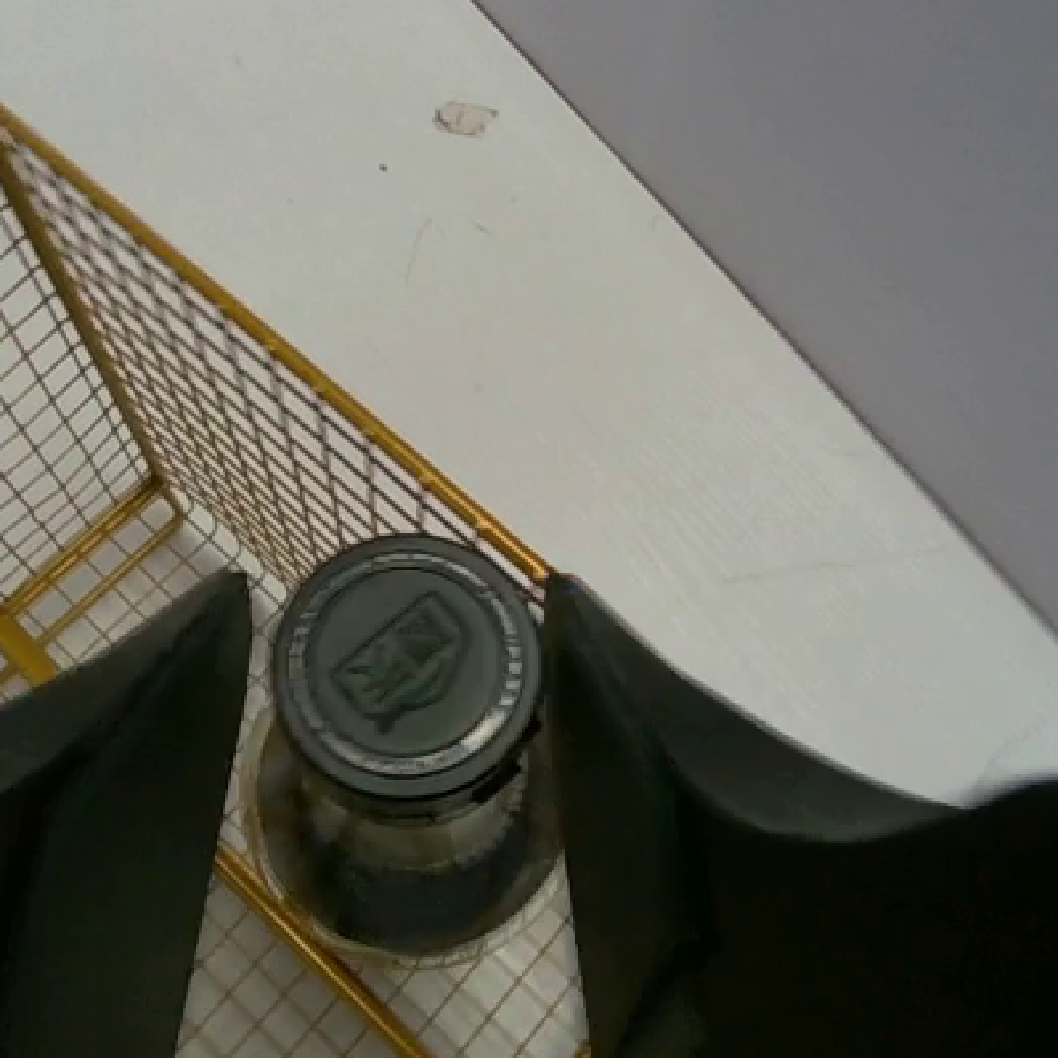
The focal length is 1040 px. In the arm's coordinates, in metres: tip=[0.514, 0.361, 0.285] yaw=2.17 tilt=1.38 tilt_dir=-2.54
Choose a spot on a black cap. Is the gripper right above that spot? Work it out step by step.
Black cap: at (407, 664)
Spot straight below the gripper: (394, 597)
Offset right in the picture ≈ 0.001 m
Offset up in the picture ≈ -0.019 m
Picture right, in the arm's axes = (cos(yaw), sin(yaw)) = (cos(2.17), sin(2.17)) = (-0.564, 0.826)
Picture up, in the arm's axes = (-sin(yaw), cos(yaw)) = (-0.826, -0.564)
Move = offset right · picture right + offset up · picture up = 0.001 · (-0.564, 0.826) + (-0.019) · (-0.826, -0.564) = (0.015, 0.012) m
Goal = tip + move = (0.514, 0.361) + (0.015, 0.012) = (0.529, 0.373) m
Distance to move = √(0.015² + 0.012²) = 0.019 m
Lined up (within 0.02 m)? 0.019 < 0.02, so yes
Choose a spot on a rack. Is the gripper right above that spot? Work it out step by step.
Rack: at (54, 247)
Spot straight below the gripper: (394, 597)
Offset right in the picture ≈ -0.095 m
Offset up in the picture ≈ 0.127 m
Picture right, in the arm's axes = (cos(yaw), sin(yaw)) = (cos(2.17), sin(2.17)) = (-0.564, 0.826)
Picture up, in the arm's axes = (-sin(yaw), cos(yaw)) = (-0.826, -0.564)
Move = offset right · picture right + offset up · picture up = -0.095 · (-0.564, 0.826) + 0.127 · (-0.826, -0.564) = (-0.051, -0.150) m
Goal = tip + move = (0.514, 0.361) + (-0.051, -0.150) = (0.463, 0.211) m
Distance to move = √((-0.051)² + (-0.150)²) = 0.158 m
Lined up (within 0.02 m)? 0.158 ≥ 0.02, so no
